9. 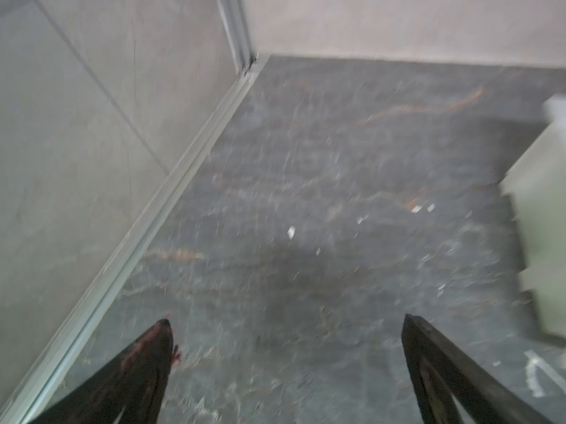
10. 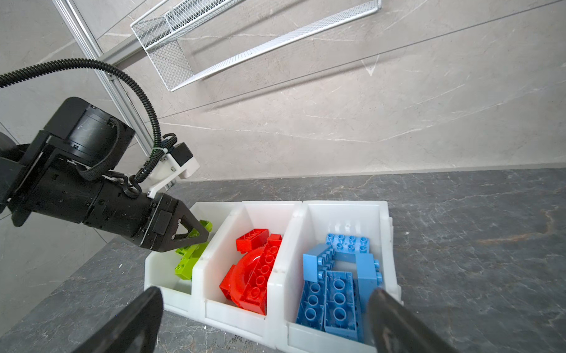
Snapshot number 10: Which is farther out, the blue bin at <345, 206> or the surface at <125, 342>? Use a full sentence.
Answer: Of the pair the blue bin at <345, 206> and the surface at <125, 342>, the one farther out is the blue bin at <345, 206>.
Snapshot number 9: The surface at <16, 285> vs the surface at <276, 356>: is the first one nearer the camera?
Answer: No.
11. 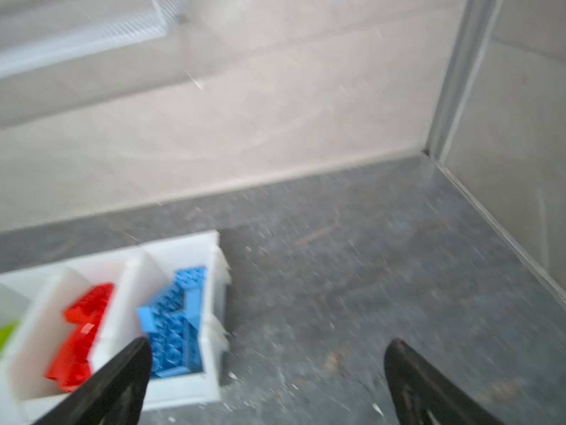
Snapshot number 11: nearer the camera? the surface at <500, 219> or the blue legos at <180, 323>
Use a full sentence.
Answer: The nearer to the camera, of the surface at <500, 219> and the blue legos at <180, 323>, is the blue legos at <180, 323>.
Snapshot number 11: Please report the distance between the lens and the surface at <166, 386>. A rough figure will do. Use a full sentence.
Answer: As far as I can tell, the surface at <166, 386> is 24 centimeters from the camera.
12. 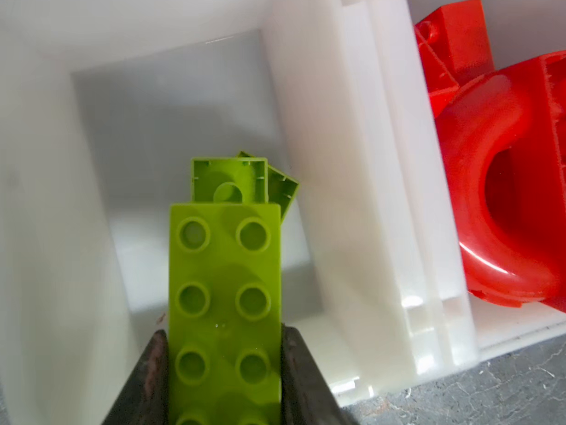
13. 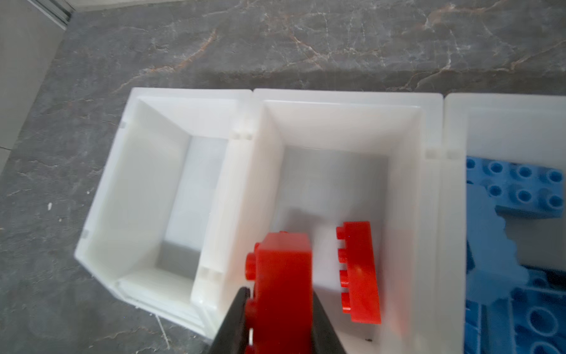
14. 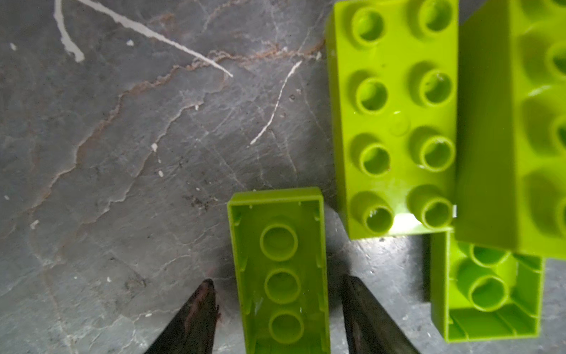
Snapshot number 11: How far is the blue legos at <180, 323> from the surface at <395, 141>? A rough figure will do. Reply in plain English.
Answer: Straight-line distance, the blue legos at <180, 323> to the surface at <395, 141>: 51 centimeters.
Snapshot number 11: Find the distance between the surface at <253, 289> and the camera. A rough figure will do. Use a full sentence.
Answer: The surface at <253, 289> has a depth from the camera of 35 centimeters.
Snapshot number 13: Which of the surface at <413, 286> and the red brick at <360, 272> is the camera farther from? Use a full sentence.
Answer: For the surface at <413, 286> versus the red brick at <360, 272>, the deeper object is the red brick at <360, 272>.
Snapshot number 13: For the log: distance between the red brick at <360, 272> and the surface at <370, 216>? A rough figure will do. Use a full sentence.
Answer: Measured point to point, the red brick at <360, 272> and the surface at <370, 216> are 5 centimeters apart.
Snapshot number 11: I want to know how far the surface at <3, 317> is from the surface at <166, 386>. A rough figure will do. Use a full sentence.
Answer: The actual distance between the surface at <3, 317> and the surface at <166, 386> is close to 31 centimeters.
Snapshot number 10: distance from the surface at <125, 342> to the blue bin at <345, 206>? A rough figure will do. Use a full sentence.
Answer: The blue bin at <345, 206> lies at a distance from the surface at <125, 342> of about 29 centimeters.
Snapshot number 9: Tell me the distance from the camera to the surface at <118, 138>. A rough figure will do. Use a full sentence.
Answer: Looking through the camera, the surface at <118, 138> is about 30 centimeters away.
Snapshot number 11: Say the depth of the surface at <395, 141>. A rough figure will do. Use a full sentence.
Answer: The picture puts the surface at <395, 141> at a depth of 52 centimeters.
